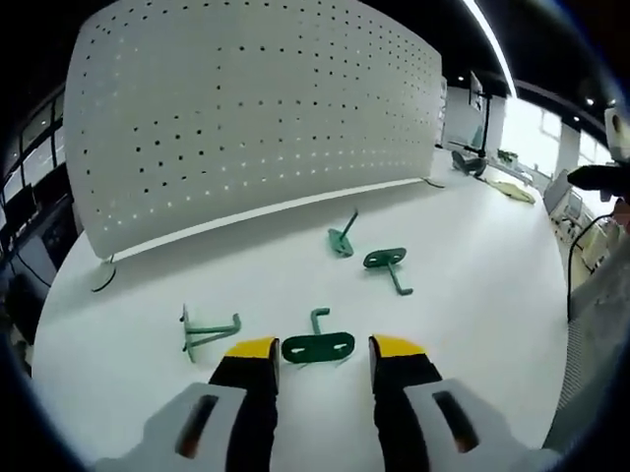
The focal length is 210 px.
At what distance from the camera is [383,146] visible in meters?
0.350

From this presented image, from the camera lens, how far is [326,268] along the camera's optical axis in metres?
0.195

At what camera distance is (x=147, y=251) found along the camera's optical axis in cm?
20.2

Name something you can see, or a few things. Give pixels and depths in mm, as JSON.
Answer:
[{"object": "tall white perforated mounting plate", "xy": [256, 108], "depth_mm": 206}, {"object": "white table", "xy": [472, 285], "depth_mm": 171}]

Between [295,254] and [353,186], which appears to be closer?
[295,254]

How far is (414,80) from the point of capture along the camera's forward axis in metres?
0.302

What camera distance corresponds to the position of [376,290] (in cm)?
17.2

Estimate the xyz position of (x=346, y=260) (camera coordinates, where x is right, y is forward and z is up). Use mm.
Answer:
(27, 207, -19)

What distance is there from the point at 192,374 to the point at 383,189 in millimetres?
411

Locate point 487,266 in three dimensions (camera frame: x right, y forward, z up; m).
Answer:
(0.207, 0.195, -0.032)

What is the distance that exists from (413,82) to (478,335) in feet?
1.478

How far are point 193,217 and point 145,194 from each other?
7.4cm

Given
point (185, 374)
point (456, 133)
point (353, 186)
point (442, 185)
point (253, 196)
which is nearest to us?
point (185, 374)

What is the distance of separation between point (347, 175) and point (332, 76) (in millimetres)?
169

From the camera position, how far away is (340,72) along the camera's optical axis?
22.9 cm

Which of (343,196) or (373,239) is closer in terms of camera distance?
(373,239)

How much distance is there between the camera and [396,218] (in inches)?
11.33

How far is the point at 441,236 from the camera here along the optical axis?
0.822 ft
